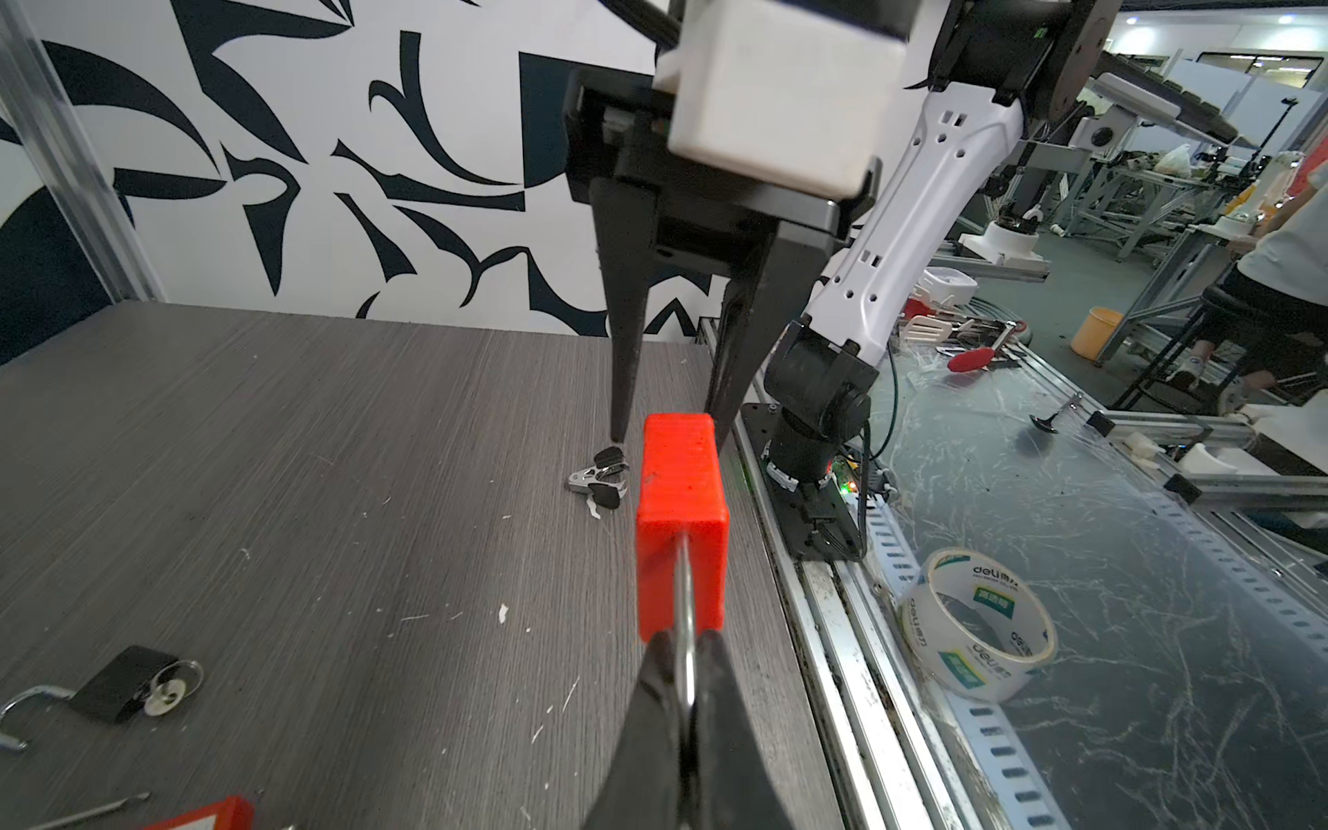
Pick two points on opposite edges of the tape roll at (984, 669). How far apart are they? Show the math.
True size ≈ 10.0 cm
Edge pixels: (924, 667), (1022, 580)
Size in the image = √((1022 - 924)² + (667 - 580)²) = 131 px
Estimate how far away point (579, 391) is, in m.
0.542
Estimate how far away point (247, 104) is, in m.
0.508
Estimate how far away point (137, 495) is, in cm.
35.6
